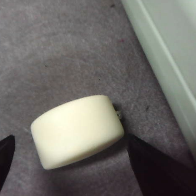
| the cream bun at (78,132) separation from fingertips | 11 mm |
